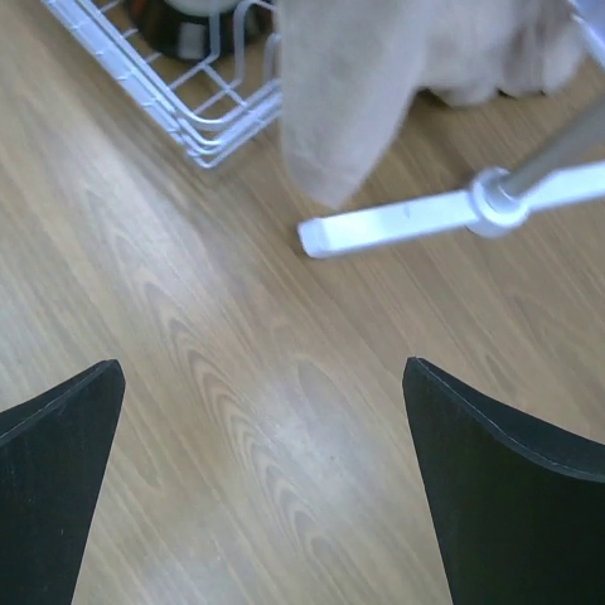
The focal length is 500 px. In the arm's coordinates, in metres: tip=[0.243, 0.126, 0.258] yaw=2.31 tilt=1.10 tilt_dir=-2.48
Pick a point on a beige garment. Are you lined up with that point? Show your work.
Beige garment: pixel (357, 57)
Going straight down, the gripper lands at: (222, 398)
Offset right in the picture ≈ 0.047 m
Offset up in the picture ≈ 0.142 m
Picture right, in the arm's axes = (cos(yaw), sin(yaw)) = (cos(2.31), sin(2.31)) = (-0.674, 0.739)
Picture up, in the arm's axes = (-sin(yaw), cos(yaw)) = (-0.739, -0.674)
Move = offset right · picture right + offset up · picture up = 0.047 · (-0.674, 0.739) + 0.142 · (-0.739, -0.674) = (-0.137, -0.061) m
Goal = tip + move = (0.243, 0.126) + (-0.137, -0.061) = (0.106, 0.065) m
Length of the move = √((-0.137)² + (-0.061)²) = 0.150 m
Lined up (within 0.02 m)? 0.150 ≥ 0.02, so no
